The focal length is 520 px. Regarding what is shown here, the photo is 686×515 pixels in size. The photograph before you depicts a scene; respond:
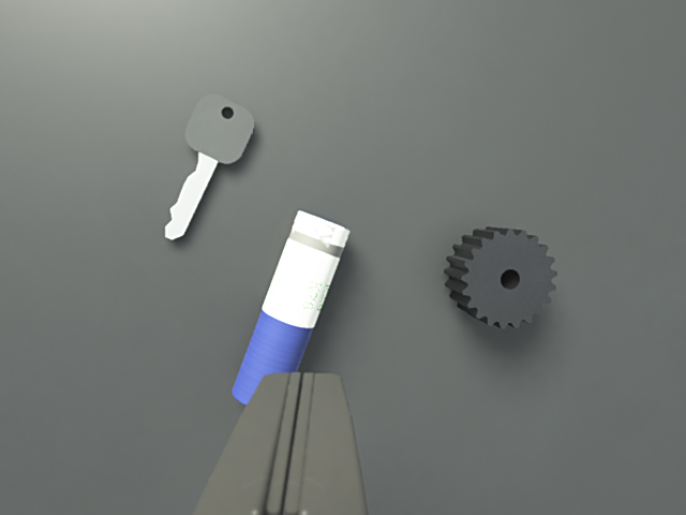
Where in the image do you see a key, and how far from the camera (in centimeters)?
[212, 150], 17.1 centimeters

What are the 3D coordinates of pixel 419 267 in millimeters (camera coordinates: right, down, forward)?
(28, 4, 188)

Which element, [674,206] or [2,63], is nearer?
[2,63]

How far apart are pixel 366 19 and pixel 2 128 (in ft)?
0.406

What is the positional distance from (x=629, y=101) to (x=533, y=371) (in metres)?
0.108

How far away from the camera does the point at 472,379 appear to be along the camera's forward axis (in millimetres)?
195

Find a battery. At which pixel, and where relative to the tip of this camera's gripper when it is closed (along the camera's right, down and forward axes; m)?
(292, 302), offset (-0.007, -0.014, 0.046)

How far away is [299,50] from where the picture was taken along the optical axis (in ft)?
0.574

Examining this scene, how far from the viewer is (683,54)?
7.63 inches

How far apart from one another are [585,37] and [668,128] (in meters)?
0.048

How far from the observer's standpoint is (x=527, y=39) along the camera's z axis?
185 millimetres

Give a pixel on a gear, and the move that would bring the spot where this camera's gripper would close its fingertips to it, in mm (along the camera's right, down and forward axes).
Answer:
(487,268), offset (57, -24, 53)

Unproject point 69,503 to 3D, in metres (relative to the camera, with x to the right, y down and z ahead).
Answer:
(-0.095, 0.085, 0.179)

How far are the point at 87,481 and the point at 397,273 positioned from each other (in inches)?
5.13

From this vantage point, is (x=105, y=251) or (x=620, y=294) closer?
(x=105, y=251)

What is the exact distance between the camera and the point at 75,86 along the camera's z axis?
166 millimetres

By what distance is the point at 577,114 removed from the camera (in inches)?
7.50

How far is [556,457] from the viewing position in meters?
0.203

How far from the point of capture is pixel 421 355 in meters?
0.191
